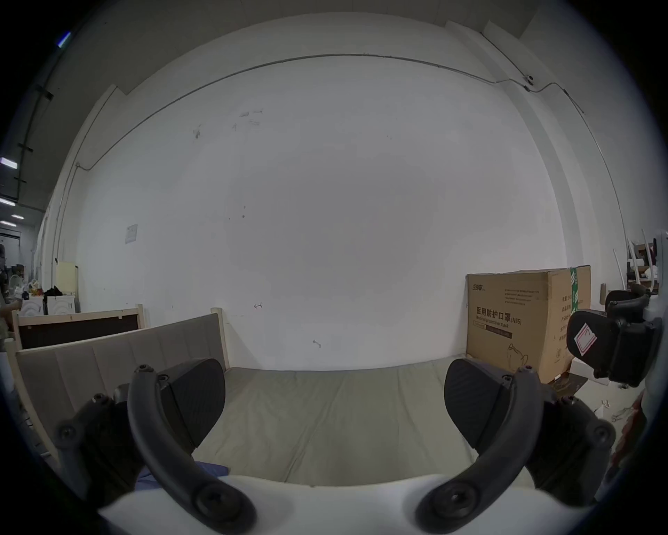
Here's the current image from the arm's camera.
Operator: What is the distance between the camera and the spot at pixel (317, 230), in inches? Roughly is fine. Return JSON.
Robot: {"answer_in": 43}
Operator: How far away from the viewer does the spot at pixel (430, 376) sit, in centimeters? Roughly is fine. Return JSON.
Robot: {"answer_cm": 81}
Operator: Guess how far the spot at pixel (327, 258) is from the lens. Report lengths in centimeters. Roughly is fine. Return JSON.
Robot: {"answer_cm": 108}
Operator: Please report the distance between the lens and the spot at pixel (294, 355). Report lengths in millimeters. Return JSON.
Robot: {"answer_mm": 1057}
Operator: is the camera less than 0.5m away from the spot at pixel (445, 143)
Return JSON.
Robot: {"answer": false}
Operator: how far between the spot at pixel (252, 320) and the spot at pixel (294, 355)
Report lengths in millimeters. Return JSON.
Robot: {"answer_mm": 324}
